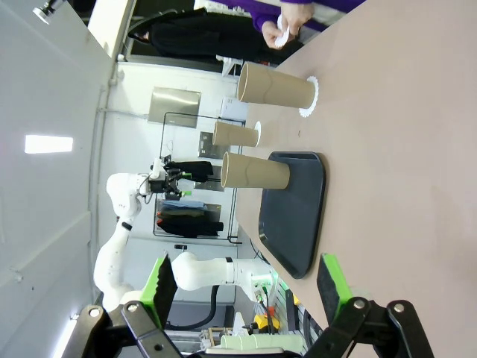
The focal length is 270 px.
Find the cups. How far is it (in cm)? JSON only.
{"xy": [276, 85], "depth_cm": 52.8}
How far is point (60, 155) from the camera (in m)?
2.54
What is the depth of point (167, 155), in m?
4.10
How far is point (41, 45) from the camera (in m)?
1.64
